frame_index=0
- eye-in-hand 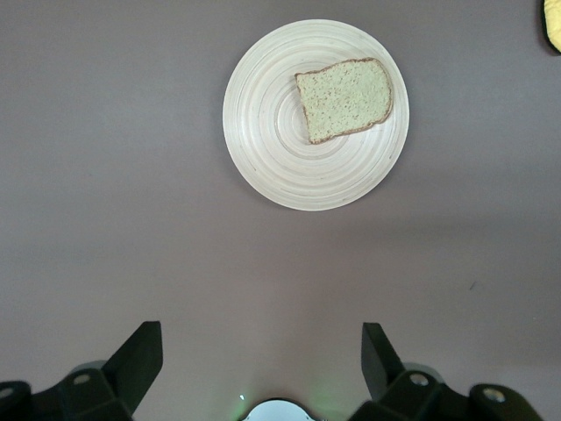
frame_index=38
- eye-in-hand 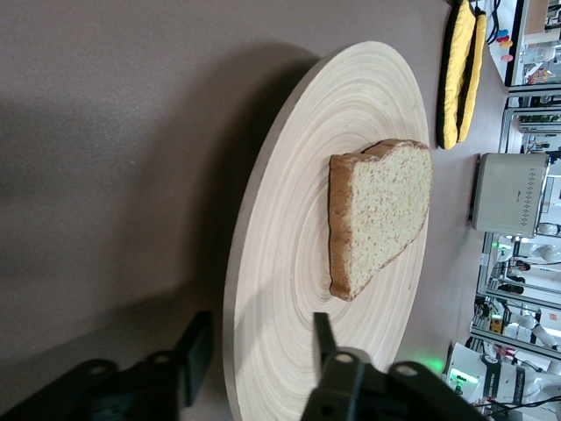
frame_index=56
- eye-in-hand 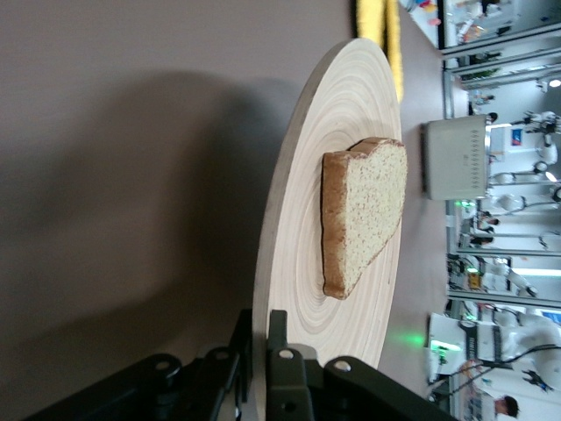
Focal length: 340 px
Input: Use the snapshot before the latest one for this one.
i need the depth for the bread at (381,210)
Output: 285 millimeters
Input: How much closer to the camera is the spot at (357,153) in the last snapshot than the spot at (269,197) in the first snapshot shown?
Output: 360 millimeters
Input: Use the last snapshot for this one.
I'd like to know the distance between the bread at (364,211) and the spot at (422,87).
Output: 998 millimeters
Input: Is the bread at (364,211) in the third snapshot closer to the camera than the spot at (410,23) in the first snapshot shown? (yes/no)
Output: yes
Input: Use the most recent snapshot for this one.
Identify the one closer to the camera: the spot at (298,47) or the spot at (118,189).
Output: the spot at (118,189)
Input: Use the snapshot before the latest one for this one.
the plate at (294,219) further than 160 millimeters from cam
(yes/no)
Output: yes
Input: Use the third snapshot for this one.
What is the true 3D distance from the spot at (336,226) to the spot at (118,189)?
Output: 142 millimeters
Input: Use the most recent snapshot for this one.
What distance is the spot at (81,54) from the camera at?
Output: 160 millimeters
